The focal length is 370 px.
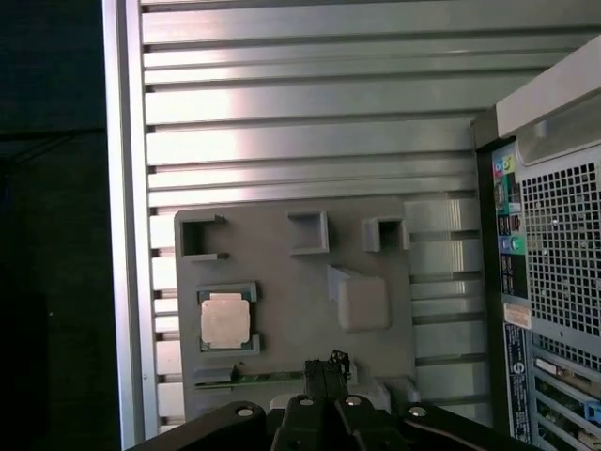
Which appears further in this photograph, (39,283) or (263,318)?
(39,283)

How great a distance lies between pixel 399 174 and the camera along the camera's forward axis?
0.361m

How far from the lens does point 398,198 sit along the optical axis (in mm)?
361

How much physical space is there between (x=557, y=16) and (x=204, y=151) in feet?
1.226

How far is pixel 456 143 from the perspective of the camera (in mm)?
363

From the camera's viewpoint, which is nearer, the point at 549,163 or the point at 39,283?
the point at 549,163

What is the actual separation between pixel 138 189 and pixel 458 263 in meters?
0.317

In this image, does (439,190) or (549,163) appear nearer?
(549,163)

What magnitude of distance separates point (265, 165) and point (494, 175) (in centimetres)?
21.4

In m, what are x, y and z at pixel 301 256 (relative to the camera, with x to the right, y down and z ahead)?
(0.002, 0.025, 0.350)

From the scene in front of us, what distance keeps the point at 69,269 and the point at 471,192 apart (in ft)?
4.029

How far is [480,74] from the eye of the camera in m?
0.365

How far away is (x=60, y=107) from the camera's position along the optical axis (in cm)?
119.8

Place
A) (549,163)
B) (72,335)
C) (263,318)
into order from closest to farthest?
(549,163) < (263,318) < (72,335)

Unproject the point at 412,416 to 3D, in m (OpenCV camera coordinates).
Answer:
(0.031, 0.052, 0.102)

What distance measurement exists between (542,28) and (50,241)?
1.345 meters

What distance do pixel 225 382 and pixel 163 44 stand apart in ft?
1.067

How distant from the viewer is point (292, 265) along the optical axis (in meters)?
0.350

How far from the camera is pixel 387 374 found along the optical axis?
34.9 centimetres

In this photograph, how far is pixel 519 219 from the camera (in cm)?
30.9

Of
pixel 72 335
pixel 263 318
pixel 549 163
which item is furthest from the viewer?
pixel 72 335

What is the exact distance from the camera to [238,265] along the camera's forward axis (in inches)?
13.75

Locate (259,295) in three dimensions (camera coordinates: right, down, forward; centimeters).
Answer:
(-3.7, 6.1, 34.9)
